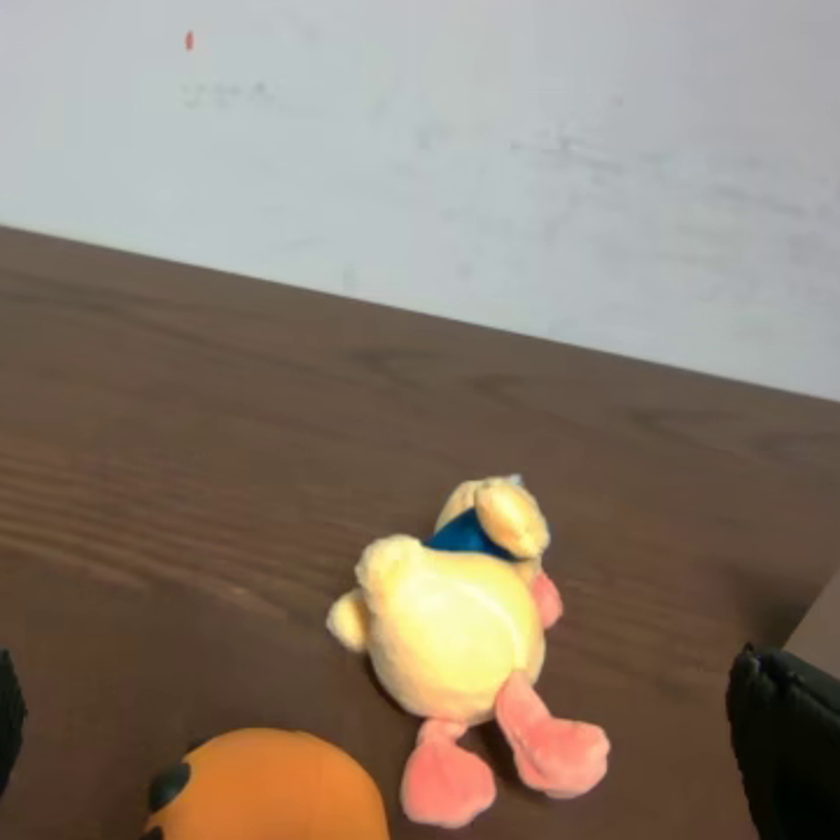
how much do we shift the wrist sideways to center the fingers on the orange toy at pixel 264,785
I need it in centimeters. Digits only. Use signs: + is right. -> -2.6
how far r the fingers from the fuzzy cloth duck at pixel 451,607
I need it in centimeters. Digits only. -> 17.1
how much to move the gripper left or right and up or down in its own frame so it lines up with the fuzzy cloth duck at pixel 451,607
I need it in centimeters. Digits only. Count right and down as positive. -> [+2.9, +10.1]
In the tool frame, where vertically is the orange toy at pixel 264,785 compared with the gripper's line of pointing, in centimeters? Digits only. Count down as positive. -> +9.6
